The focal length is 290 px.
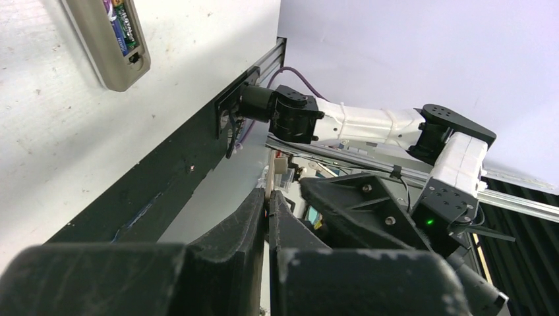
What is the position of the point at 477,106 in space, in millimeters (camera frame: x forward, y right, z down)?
(746, 528, -144)

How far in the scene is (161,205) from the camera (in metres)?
0.36

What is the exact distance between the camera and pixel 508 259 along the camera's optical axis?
2699 millimetres

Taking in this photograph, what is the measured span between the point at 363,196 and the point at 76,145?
8.87 inches

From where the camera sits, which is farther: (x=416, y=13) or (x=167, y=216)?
(x=416, y=13)

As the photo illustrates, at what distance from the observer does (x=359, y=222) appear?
0.630 ft

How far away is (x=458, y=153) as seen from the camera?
0.42 meters

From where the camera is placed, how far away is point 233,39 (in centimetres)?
44.2

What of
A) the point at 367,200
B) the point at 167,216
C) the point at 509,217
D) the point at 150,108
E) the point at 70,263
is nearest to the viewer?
the point at 70,263

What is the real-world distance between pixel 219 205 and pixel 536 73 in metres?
0.80

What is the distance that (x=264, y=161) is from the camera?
948 mm

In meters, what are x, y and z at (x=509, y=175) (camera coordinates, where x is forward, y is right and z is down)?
(0.846, 0.696, 0.042)

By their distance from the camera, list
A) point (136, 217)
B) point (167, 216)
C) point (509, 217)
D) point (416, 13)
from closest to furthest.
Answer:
point (136, 217)
point (167, 216)
point (416, 13)
point (509, 217)

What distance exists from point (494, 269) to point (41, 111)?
3746 millimetres

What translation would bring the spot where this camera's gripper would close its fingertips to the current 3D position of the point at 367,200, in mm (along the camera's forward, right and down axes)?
(72, 75, 13)

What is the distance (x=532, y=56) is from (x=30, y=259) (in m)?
0.91

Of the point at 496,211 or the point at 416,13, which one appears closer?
the point at 416,13

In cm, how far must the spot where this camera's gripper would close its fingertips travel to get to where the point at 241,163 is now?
54.5

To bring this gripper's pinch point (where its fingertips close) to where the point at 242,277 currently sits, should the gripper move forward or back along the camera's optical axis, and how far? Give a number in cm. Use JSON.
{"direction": "back", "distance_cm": 8.5}

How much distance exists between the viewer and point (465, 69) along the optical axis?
695 mm

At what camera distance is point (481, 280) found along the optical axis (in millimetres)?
253

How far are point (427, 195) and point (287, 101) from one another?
0.857ft

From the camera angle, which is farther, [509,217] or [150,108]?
[509,217]

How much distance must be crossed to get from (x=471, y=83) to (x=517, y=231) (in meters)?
2.85

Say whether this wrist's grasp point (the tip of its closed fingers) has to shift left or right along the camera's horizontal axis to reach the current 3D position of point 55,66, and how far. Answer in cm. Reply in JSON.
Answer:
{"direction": "left", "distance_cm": 14.1}

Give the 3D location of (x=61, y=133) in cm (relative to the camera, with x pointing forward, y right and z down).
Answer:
(20.2, -15.5, -2.0)

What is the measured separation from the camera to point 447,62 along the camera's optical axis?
69.3 centimetres
